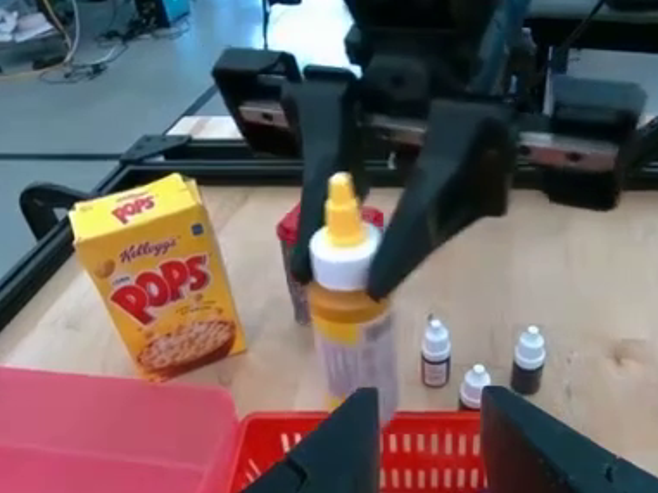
the yellow cereal box how wide
around 7.1 centimetres

How far is the yellow cereal box from me, looking through this camera?
around 31.3 centimetres

Tell me the distance from the camera to the yellow-capped bottle.
around 21.0 centimetres

